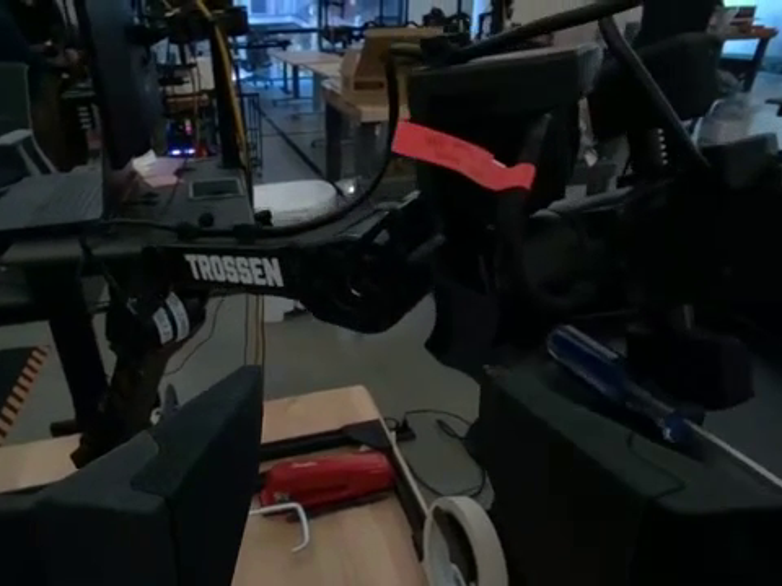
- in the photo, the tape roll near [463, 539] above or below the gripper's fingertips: below
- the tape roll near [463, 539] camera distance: 16.1 inches
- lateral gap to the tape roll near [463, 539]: right by 4.1 inches
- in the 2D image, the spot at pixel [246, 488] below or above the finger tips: below
